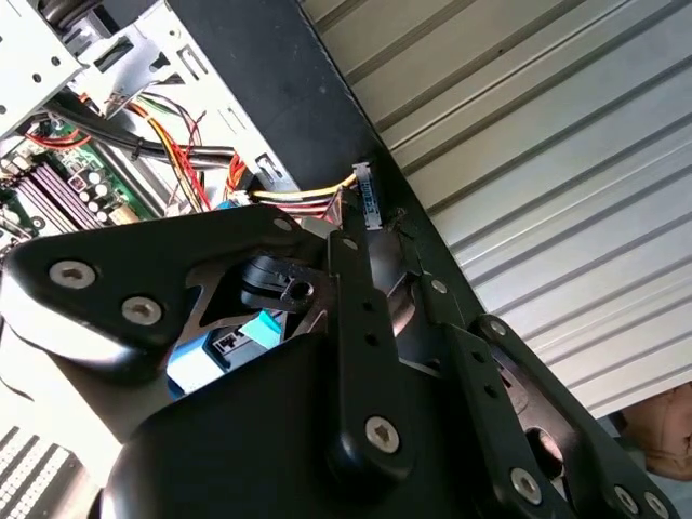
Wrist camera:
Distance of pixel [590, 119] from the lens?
314mm
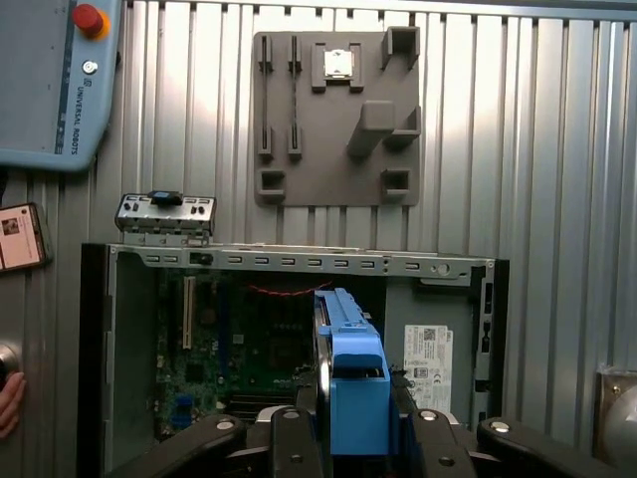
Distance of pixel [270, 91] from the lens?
489mm
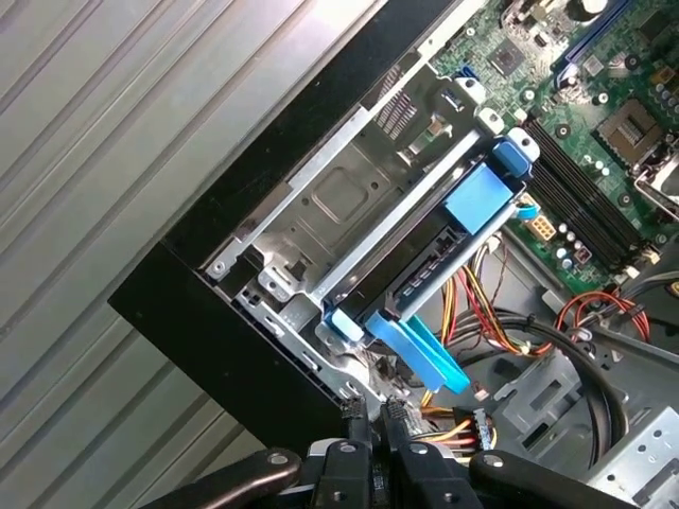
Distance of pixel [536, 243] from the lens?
333mm
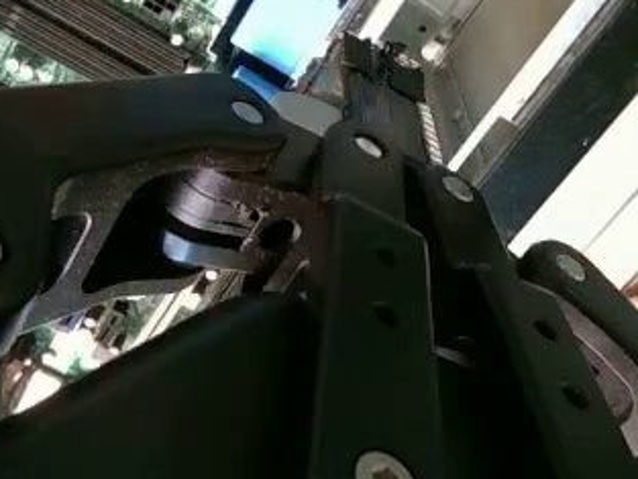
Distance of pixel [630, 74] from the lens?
202mm
